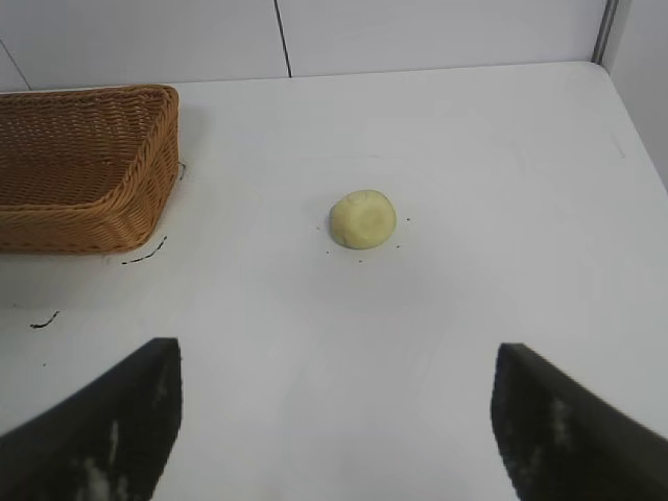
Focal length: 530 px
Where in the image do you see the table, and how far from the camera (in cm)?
(500, 189), 52.7 centimeters
